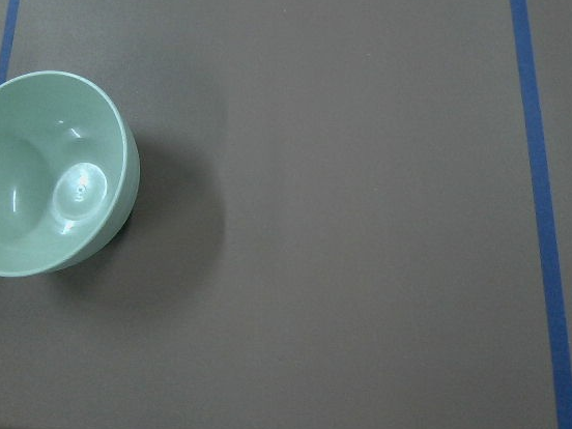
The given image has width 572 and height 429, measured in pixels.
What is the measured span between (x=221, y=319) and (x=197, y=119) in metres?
0.145

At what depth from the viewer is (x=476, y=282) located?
0.950 ft

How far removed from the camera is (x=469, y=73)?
0.319m

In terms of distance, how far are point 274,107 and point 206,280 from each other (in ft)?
0.426

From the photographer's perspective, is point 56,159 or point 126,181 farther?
point 56,159

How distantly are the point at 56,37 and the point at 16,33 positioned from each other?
4.1cm

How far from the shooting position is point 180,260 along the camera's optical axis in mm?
331

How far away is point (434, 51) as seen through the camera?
1.076 feet

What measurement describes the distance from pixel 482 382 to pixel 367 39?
23.7 centimetres

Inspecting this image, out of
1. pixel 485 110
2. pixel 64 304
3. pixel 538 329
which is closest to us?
pixel 538 329

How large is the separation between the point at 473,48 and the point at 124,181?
9.65 inches

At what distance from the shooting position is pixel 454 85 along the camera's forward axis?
32.0 cm

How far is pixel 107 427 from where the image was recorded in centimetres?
31.6

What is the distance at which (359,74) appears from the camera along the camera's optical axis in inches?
13.21

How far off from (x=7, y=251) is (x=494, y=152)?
1.061 feet

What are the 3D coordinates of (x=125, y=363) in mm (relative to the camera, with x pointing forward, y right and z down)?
(323, -106, 98)

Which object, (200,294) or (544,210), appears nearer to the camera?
(544,210)

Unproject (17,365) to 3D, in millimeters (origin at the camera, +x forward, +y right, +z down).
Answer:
(338, -186, 104)

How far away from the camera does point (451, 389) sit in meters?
0.279

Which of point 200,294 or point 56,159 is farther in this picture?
point 56,159

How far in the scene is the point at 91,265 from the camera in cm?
34.3

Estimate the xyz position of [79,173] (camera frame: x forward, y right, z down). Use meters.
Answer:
(0.354, -0.150, -0.030)

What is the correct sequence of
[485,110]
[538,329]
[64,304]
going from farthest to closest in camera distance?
[64,304], [485,110], [538,329]
